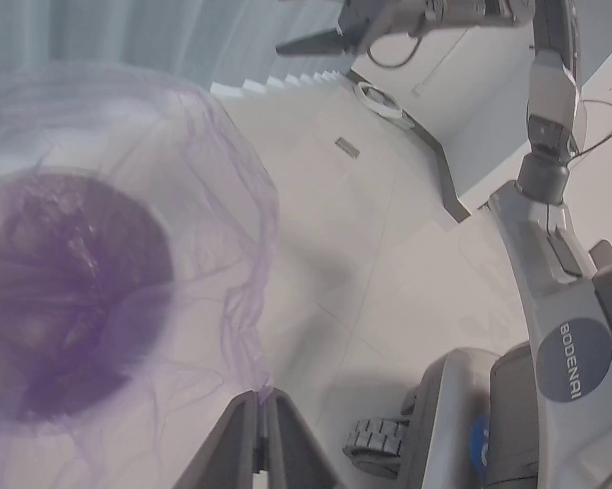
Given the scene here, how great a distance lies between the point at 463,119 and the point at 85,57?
248.6cm

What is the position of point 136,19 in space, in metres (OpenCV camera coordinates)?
(-0.330, -0.487, 0.391)

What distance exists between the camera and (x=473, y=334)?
0.873 meters

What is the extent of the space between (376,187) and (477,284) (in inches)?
25.11

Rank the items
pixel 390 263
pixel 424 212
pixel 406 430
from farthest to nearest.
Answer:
pixel 424 212 > pixel 390 263 > pixel 406 430

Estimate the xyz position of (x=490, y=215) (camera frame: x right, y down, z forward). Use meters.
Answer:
(1.605, -0.257, 2.142)

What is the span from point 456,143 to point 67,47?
2315mm

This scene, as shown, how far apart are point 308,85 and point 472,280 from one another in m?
1.302

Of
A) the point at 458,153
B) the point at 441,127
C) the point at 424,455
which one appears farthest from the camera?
the point at 441,127

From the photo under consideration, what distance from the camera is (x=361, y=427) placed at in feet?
1.293

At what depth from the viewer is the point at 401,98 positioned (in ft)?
6.826

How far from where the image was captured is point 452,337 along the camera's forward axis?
77.9 centimetres

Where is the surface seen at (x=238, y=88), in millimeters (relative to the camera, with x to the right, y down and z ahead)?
(-233, -592, 907)

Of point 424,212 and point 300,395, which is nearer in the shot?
point 300,395

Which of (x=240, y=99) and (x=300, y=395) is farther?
(x=240, y=99)

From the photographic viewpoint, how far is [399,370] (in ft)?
1.849

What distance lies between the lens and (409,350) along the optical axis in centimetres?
62.6

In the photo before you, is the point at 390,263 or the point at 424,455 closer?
the point at 424,455

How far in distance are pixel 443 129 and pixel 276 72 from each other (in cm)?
166.7

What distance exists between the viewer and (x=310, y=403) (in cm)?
41.2

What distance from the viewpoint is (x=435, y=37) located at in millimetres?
1679

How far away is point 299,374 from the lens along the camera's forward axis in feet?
1.435

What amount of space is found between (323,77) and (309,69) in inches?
14.39
